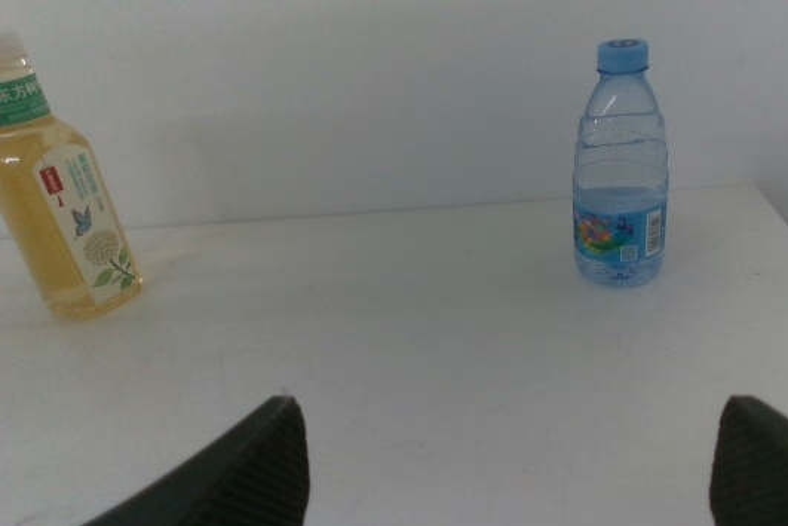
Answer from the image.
In real life, the bottle at 621,176 is about 17cm long.
In reality, the bottle at 621,176 is 6cm wide.
The distance of the bottle at 621,176 from the blue cap at 621,52 is about 8cm.
